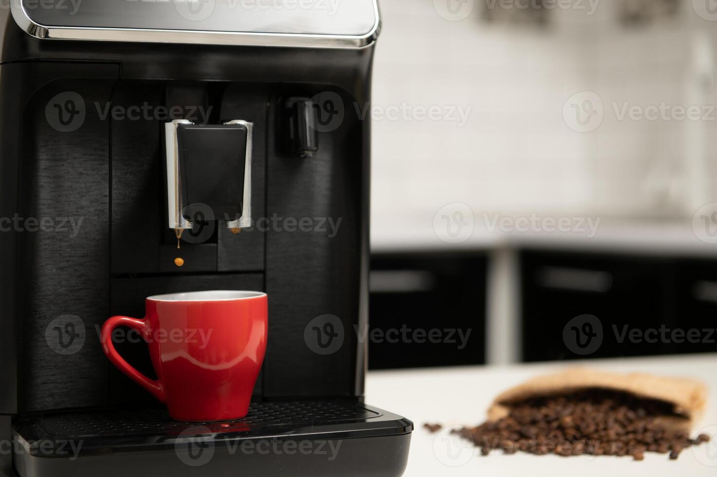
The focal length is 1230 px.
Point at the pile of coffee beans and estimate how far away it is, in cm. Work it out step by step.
Pixel: (584, 426)
Endpoints: (459, 432), (707, 437)
Apparent span = √((707 - 459)² + (437 - 432)²) = 248 px
Physical span ≈ 17.0 cm
Distance from the camera = focal length · physical span / apparent span = 1230 · 17.0 / 248 = 84.3 cm
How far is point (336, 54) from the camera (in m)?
0.811
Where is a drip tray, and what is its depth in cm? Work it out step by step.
Pixel: (216, 443)
Endpoints: (16, 446), (409, 440)
Apparent span = √((409 - 16)² + (446 - 440)²) = 393 px
Physical span ≈ 23.4 cm
Distance from the camera = focal length · physical span / apparent span = 1230 · 23.4 / 393 = 73.2 cm
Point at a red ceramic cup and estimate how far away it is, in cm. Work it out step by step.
Pixel: (198, 351)
Endpoints: (102, 347), (265, 351)
Apparent span = √((265 - 102)² + (351 - 347)²) = 163 px
Physical span ≈ 10.1 cm
Distance from the camera = focal length · physical span / apparent span = 1230 · 10.1 / 163 = 76.2 cm
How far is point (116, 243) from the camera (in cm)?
81.1
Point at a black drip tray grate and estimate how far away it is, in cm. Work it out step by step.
Pixel: (168, 429)
Endpoints: (16, 431), (406, 420)
Apparent span = √((406 - 16)² + (431 - 420)²) = 390 px
Physical span ≈ 23.8 cm
Distance from the camera = focal length · physical span / apparent span = 1230 · 23.8 / 390 = 75.1 cm
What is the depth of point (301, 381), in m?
0.845
